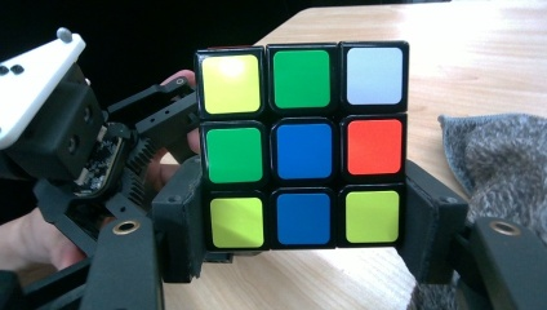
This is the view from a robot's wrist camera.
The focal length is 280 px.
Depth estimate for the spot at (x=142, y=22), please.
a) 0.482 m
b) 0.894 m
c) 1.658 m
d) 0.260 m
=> b
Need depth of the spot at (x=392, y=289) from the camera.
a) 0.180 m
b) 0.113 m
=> a
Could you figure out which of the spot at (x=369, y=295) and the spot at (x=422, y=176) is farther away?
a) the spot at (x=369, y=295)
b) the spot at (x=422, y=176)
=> a
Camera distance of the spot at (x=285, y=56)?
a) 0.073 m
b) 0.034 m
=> a
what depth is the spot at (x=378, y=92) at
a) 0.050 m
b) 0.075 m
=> b
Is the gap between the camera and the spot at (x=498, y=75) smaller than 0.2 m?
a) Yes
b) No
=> b
